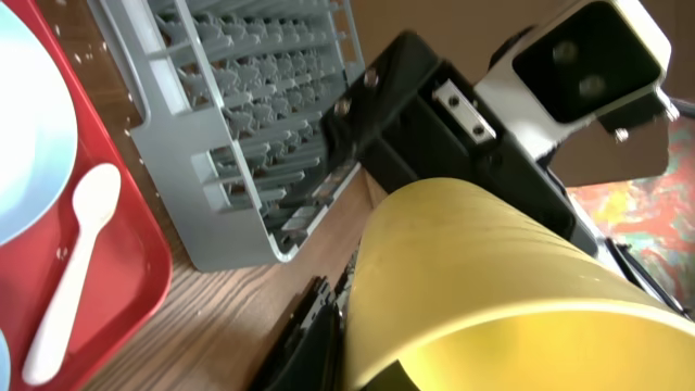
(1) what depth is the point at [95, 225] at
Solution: 27.1cm
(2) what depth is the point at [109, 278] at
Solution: 28.4cm
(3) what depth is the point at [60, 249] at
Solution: 25.4cm
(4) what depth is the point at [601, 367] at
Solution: 8.9cm
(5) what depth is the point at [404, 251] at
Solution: 8.0cm
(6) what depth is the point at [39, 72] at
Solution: 24.2cm
